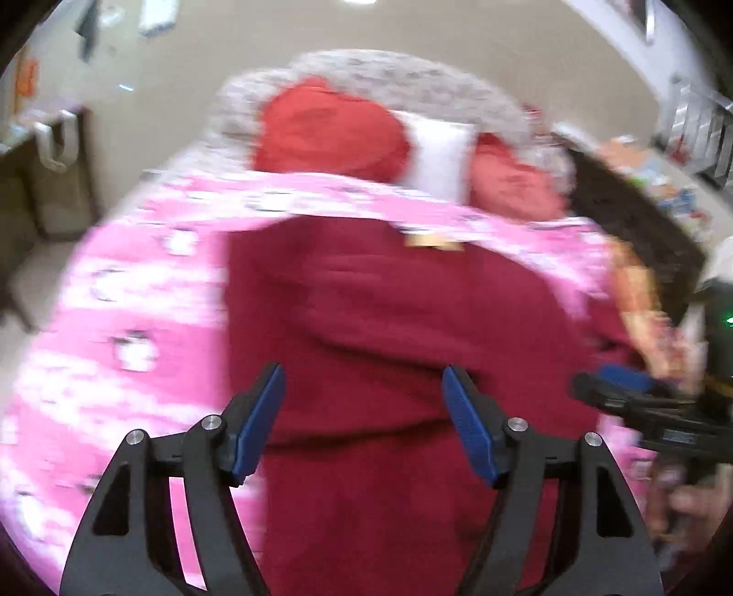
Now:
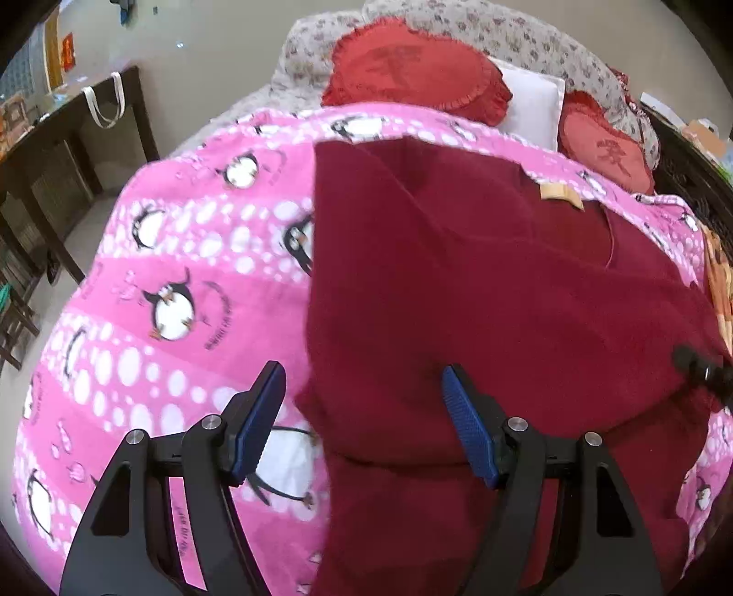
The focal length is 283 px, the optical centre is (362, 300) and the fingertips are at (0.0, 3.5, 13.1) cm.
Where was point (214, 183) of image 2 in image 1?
[158, 249]
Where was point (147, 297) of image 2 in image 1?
[113, 340]
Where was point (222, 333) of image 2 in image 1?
[179, 367]
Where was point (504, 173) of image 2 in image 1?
[376, 232]
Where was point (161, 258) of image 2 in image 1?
[122, 310]
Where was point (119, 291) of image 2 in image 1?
[88, 335]
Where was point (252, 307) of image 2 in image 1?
[200, 348]
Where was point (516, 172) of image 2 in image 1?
[386, 230]
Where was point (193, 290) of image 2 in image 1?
[152, 336]
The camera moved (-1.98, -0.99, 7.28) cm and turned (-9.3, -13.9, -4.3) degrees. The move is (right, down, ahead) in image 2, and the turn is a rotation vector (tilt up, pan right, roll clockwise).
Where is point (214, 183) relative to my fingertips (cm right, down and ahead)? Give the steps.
Match in image 1: (158, 249)
Lens distortion: too large to triangulate
Depth by eye ≈ 21.0 cm
Right of the camera ≈ -13.2 cm
Down from the camera ≈ -10.3 cm
From the fingertips = (right, down, depth) - fingertips = (-13.2, -10.3, 21.0) - (0.0, 3.5, 13.1) = (-13.2, -13.8, 7.9) cm
Between the fingers? no
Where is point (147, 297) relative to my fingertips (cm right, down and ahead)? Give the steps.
Match in image 1: (113, 340)
Lens distortion: too large to triangulate
Depth by eye ≈ 15.7 cm
Right of the camera ≈ -15.2 cm
Down from the camera ≈ -0.2 cm
From the fingertips = (right, down, depth) - fingertips = (-15.2, -0.2, 15.7) - (0.0, 3.5, 13.1) = (-15.2, -3.7, 2.6) cm
Between the fingers? no
